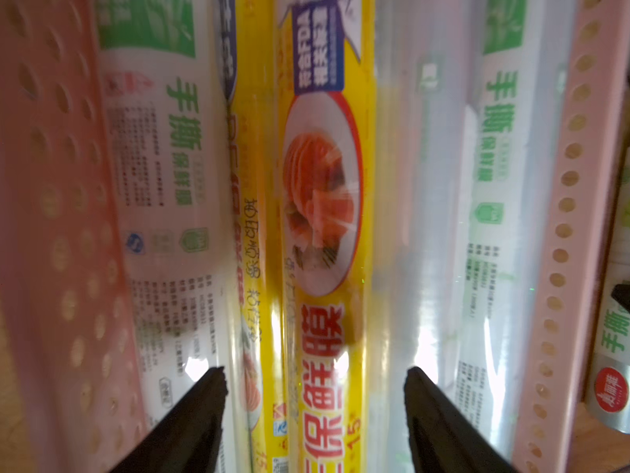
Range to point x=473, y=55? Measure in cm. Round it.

Around 10 cm

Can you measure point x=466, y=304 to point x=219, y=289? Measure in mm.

Around 119 mm

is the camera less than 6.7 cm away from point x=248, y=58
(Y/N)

N

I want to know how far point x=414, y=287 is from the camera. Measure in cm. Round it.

Around 12 cm

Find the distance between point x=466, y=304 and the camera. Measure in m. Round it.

Around 0.13 m

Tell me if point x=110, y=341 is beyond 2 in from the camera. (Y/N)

Y

